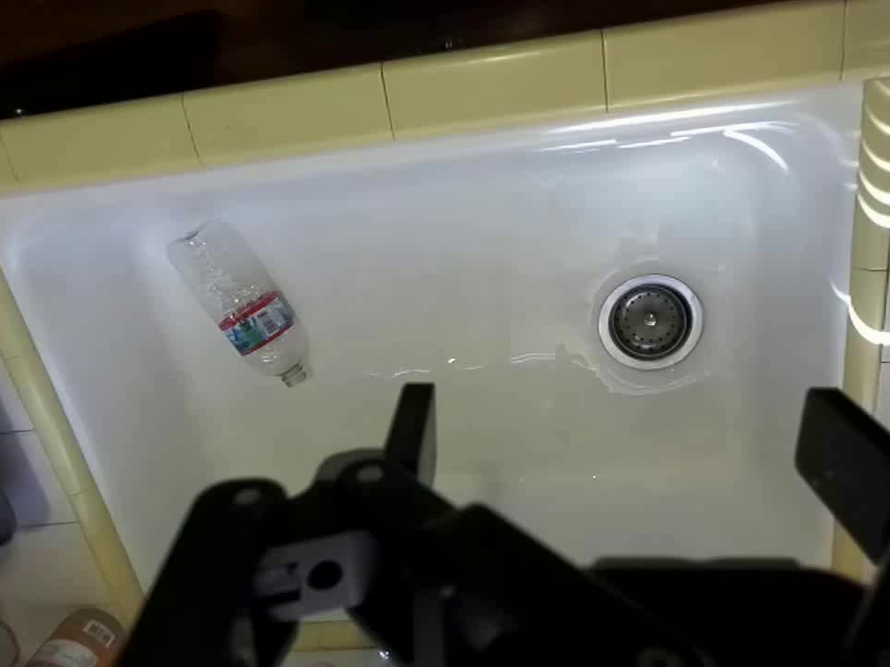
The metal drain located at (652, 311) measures 10.7 cm across.
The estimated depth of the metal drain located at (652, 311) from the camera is 71.1 cm.
